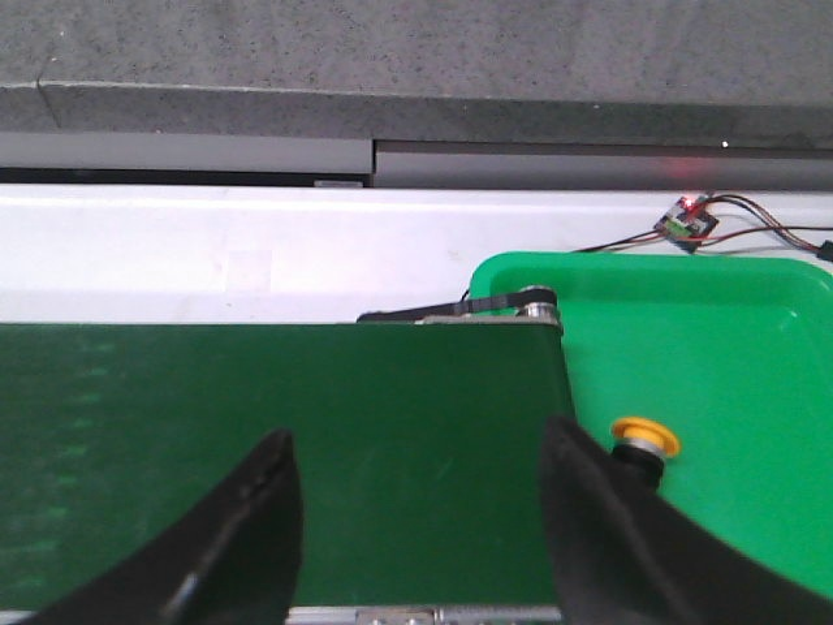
Measured left/right from the fingertips, the green tray at (712, 348) sits 7.8 inches right.
Along the tool axis, the green tray at (712, 348) sits beyond the tool tip by 11.9 inches.
